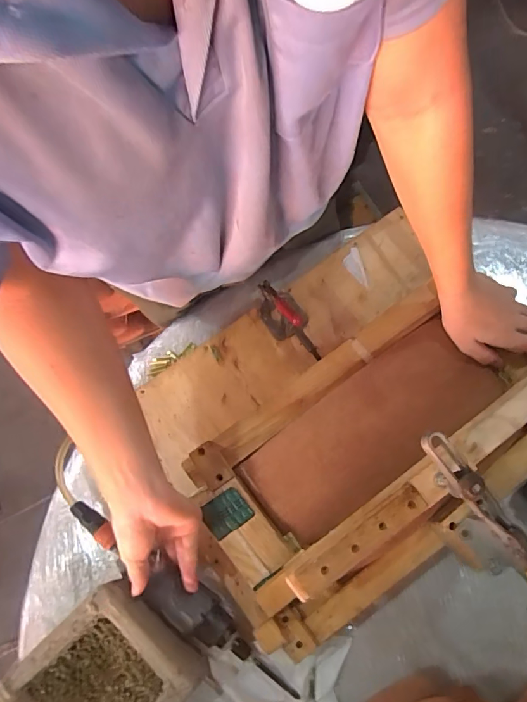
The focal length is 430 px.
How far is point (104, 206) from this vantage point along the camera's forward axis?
28.3 centimetres

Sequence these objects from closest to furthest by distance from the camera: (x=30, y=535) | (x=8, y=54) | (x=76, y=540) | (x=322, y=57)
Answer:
1. (x=8, y=54)
2. (x=322, y=57)
3. (x=76, y=540)
4. (x=30, y=535)

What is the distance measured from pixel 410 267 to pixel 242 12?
1.640 ft

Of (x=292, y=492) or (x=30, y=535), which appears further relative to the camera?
(x=30, y=535)

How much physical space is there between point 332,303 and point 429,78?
35.9cm

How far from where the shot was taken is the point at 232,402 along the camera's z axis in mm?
626

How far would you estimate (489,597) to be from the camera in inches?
19.14

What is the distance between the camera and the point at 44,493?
4.908 ft

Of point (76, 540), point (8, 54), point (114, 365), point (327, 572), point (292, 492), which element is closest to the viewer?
point (8, 54)

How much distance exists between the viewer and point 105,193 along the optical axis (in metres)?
0.274

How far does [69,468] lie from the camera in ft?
2.120

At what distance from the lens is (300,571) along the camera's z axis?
41.1 cm

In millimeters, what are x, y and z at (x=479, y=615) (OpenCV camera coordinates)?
(285, 352, 483)

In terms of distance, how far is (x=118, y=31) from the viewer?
20.0 centimetres

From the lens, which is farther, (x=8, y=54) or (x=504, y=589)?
(x=504, y=589)

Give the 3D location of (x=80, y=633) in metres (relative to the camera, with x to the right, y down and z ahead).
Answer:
(-0.210, 0.339, 0.514)

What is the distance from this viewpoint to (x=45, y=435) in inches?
61.01

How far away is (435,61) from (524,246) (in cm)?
48.3

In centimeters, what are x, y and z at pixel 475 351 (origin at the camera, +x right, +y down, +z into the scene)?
(27.4, 0.4, 51.6)

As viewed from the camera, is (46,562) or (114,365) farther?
(46,562)

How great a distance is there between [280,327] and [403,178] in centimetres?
28.9

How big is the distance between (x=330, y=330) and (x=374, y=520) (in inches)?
11.79

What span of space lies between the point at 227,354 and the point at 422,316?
281mm
